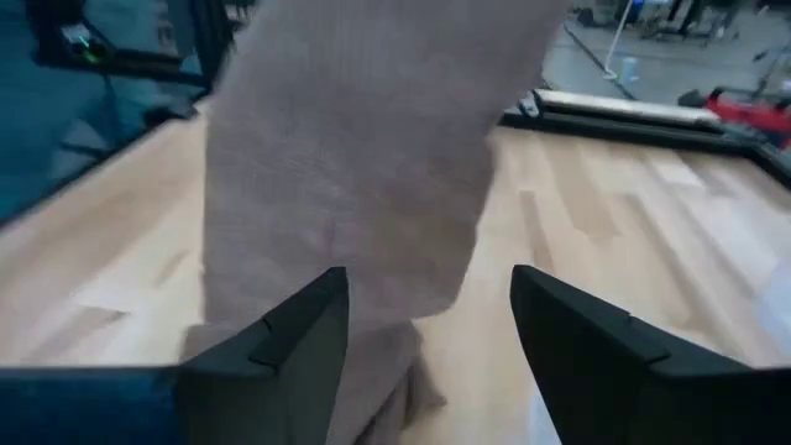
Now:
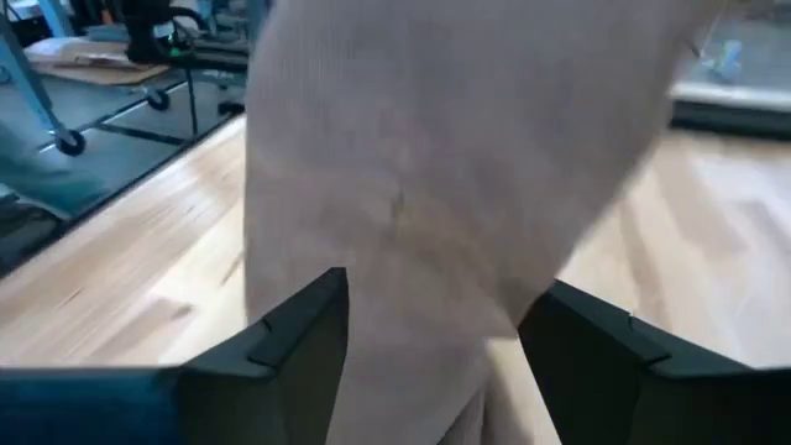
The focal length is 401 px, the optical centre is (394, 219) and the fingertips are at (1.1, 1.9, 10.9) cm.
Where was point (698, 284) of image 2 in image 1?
[586, 265]
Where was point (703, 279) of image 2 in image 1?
[590, 261]
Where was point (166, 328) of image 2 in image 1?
[99, 332]
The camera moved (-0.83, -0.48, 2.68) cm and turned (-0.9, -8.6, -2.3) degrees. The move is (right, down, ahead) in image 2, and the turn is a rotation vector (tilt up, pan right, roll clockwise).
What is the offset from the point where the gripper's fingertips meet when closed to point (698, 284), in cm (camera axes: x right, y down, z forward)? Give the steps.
In image 1: (586, 265)
Lens distortion: small, but the point shifts too little to triangulate reliably
Depth by eye ≈ 27.0 cm
Right of the camera ≈ 20.8 cm
Down from the camera ≈ 4.5 cm
From the fingertips = (right, down, depth) - fingertips = (20.8, 4.5, 27.0) - (1.1, 1.9, 10.9) = (19.7, 2.6, 16.1) cm
Between the fingers? no
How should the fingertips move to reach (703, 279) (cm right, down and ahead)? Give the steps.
In image 1: (590, 261)
Lens distortion: small, but the point shifts too little to triangulate reliably
Depth by eye ≈ 27.3 cm
Right of the camera ≈ 21.4 cm
Down from the camera ≈ 4.2 cm
From the fingertips = (right, down, depth) - fingertips = (21.4, 4.2, 27.3) - (1.1, 1.9, 10.9) = (20.3, 2.3, 16.4) cm
Between the fingers? no
